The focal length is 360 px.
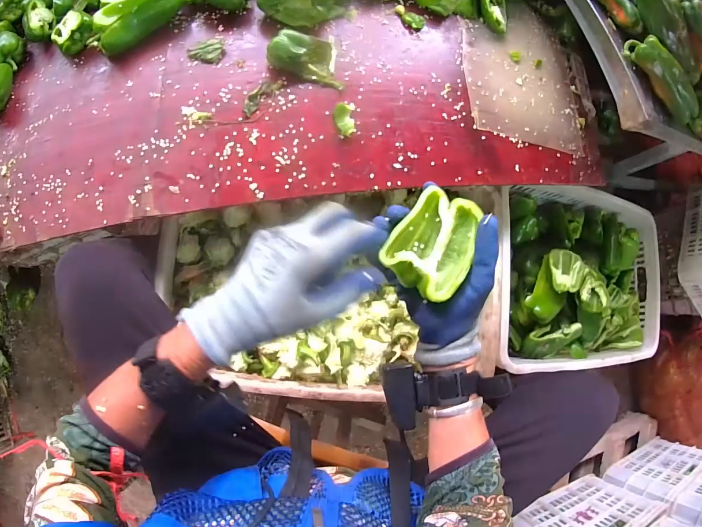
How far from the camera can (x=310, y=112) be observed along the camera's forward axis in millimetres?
429

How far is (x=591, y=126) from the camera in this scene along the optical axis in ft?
3.259

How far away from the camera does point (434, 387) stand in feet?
1.045

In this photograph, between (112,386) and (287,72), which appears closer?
(112,386)

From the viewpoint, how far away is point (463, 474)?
27.4 cm

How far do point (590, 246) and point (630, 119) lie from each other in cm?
37.2

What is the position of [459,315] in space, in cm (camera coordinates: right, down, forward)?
(10.0, 4.8, 31.5)

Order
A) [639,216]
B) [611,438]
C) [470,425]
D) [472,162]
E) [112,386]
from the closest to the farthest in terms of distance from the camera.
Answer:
[112,386], [470,425], [472,162], [639,216], [611,438]

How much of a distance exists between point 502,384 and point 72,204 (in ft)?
1.775

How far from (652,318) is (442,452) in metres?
0.713

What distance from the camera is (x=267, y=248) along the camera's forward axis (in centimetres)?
24.6

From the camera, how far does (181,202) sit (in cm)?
38.7

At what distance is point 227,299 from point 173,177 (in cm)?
23.2

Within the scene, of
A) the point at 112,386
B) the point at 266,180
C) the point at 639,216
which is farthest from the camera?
the point at 639,216

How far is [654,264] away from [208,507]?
3.178 ft

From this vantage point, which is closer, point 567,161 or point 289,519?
point 289,519

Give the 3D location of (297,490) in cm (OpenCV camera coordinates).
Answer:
(-5.1, 21.7, 28.7)

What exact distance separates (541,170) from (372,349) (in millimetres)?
387

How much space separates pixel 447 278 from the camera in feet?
1.065

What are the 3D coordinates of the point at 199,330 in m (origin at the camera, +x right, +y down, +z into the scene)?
(-0.106, 0.047, 0.231)

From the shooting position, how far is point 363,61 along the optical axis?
17.84 inches

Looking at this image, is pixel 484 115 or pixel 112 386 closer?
pixel 112 386

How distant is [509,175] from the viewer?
475mm
